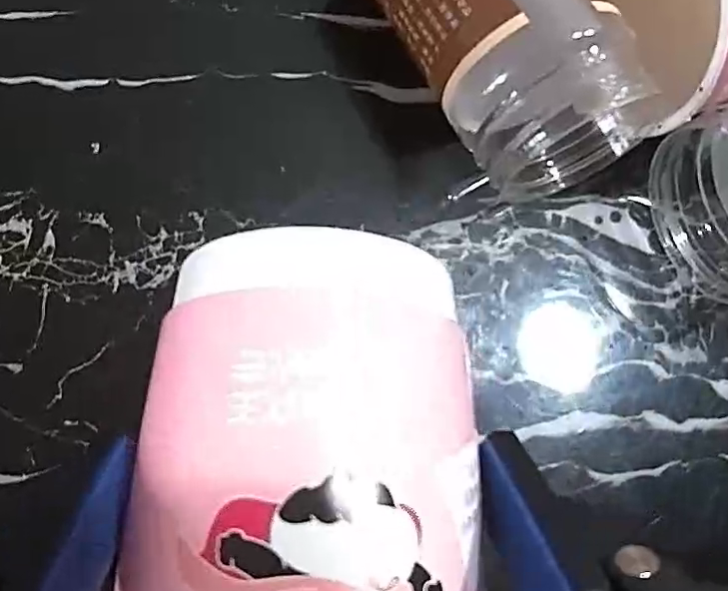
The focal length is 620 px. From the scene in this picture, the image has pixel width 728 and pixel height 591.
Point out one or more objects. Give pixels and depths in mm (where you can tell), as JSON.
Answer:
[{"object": "black marble table", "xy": [167, 30], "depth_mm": 185}, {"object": "brown-labelled clear jar", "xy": [467, 11]}]

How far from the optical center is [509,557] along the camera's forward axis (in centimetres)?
9.8

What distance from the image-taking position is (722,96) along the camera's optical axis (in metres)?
0.149

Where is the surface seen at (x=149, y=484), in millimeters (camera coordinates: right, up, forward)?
(-36, -32, 96)

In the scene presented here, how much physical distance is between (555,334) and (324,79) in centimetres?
10.7

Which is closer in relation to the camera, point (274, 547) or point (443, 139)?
point (274, 547)

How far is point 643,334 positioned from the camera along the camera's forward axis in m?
0.180

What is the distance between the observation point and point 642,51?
0.511ft

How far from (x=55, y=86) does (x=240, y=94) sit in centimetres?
6.2

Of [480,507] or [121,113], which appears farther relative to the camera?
[121,113]

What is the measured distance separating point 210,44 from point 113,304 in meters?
0.092

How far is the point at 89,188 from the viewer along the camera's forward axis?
16.6cm

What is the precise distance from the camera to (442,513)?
94 millimetres

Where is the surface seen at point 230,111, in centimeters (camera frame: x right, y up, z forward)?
(-4.1, 5.7, 17.9)

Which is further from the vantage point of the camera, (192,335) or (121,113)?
(121,113)

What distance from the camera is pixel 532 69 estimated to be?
14.0 cm

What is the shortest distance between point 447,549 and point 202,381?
0.159 feet

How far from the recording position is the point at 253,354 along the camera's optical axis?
3.80 inches
